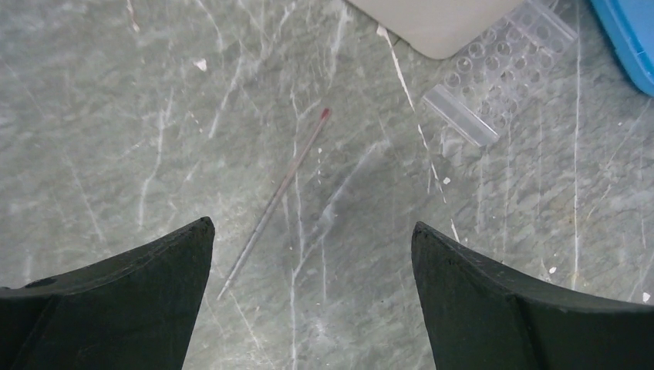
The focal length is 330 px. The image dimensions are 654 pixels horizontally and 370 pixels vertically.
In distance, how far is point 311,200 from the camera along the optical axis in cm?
31.4

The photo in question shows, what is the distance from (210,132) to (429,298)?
0.826 ft

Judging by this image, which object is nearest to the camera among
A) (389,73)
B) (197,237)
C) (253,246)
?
(197,237)

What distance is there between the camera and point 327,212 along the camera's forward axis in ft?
1.033

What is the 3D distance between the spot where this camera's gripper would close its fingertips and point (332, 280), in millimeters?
178

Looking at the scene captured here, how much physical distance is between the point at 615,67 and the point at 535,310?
1.386 ft

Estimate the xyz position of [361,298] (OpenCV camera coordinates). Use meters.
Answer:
(0.033, 0.105, 0.314)

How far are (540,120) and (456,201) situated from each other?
0.124 metres

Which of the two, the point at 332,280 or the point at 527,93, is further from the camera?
the point at 527,93

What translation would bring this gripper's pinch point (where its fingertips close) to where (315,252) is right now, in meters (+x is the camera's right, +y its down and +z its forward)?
(-0.004, 0.044, 0.163)

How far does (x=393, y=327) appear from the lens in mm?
316

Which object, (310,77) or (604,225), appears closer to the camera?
(310,77)

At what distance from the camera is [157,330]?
0.099m

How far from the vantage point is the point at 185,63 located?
1.011 feet

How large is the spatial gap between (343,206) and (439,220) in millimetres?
95

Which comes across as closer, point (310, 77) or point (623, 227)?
point (310, 77)

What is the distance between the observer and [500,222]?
1.084 feet

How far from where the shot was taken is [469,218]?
1.075 ft

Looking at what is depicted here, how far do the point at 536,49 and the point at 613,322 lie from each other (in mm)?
380

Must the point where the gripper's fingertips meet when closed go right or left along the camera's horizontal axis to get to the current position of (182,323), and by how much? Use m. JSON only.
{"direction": "left", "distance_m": 0.044}

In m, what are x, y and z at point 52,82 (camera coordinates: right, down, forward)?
(-0.246, -0.095, 0.296)

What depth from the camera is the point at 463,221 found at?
327 mm

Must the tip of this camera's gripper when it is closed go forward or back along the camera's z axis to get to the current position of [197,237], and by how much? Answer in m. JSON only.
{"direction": "back", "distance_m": 0.022}

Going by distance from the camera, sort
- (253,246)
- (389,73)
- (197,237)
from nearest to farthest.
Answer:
1. (197,237)
2. (253,246)
3. (389,73)

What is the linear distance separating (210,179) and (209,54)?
118mm

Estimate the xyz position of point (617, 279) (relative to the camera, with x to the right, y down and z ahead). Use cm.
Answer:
(30.0, 9.5, 34.0)

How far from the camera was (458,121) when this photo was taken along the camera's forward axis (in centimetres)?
32.7
